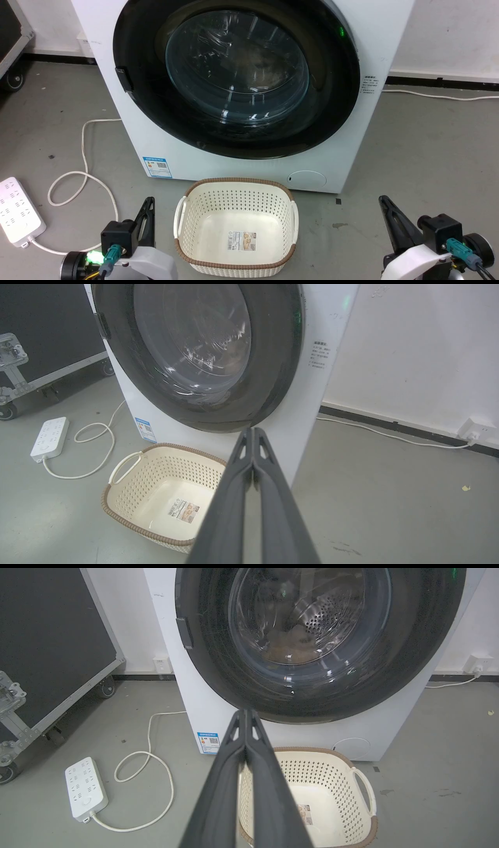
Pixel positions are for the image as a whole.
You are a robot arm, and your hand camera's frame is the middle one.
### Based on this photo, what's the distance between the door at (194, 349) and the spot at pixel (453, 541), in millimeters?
973 mm

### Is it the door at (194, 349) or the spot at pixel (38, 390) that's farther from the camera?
the spot at pixel (38, 390)

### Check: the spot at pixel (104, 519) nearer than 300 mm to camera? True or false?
false

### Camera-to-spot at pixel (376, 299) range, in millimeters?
713 mm

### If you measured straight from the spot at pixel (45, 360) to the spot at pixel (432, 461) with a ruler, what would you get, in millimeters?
1825 mm

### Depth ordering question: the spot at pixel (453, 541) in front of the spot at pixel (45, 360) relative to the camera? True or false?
true

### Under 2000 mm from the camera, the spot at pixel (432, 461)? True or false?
true

